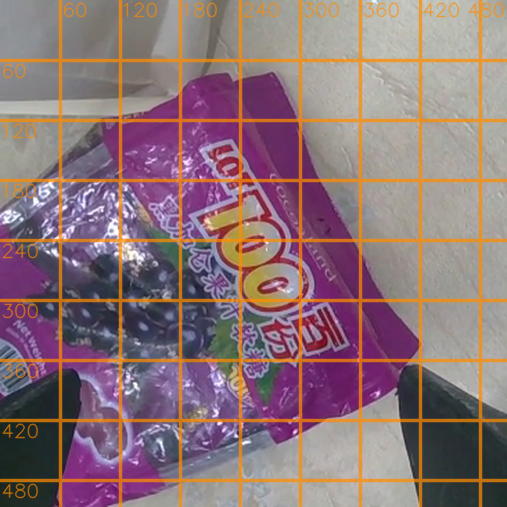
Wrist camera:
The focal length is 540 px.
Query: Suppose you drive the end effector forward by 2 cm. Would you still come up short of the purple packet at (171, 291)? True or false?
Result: True.
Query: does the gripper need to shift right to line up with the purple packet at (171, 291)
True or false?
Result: False.
